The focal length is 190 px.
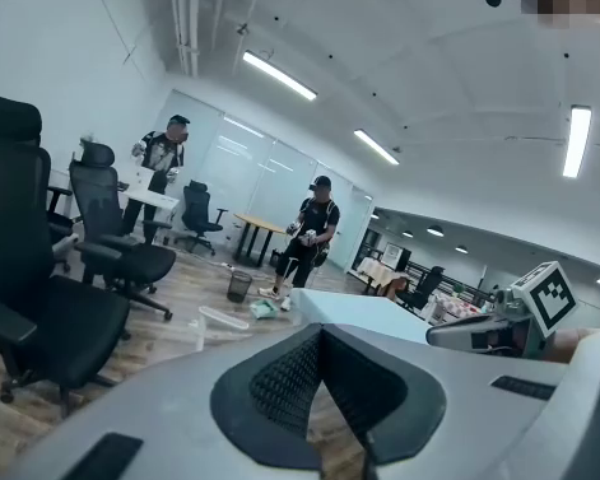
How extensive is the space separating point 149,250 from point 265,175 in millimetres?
2820

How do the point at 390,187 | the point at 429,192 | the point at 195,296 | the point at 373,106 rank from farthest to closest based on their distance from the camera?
the point at 390,187 > the point at 429,192 > the point at 373,106 > the point at 195,296

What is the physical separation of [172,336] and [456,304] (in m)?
3.16

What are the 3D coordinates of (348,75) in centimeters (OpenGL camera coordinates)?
(79.9, 289.0, -265.6)

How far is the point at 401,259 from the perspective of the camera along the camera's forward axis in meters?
3.25

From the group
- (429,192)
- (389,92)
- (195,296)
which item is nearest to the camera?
(195,296)

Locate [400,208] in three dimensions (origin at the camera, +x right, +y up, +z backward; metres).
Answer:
(2.583, 0.813, -4.513)

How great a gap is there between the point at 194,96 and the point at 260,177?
195.1 centimetres

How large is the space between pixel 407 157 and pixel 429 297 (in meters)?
3.63

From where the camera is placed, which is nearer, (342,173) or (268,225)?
(268,225)

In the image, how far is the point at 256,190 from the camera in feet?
12.05

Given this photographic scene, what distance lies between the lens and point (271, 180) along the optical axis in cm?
375.9

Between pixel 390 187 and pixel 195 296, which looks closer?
pixel 195 296

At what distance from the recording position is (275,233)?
3964 mm

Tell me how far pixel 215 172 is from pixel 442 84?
4.04 metres

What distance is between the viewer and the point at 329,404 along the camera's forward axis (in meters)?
1.07

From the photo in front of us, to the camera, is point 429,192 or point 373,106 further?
point 429,192

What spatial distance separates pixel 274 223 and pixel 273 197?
53.0 centimetres

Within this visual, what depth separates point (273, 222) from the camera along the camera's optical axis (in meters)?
3.98

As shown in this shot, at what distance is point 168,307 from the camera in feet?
4.61

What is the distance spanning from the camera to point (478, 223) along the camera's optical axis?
289.8 centimetres

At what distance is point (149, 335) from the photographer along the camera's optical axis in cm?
105.2

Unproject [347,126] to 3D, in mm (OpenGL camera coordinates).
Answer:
(1105, 2744, -4116)
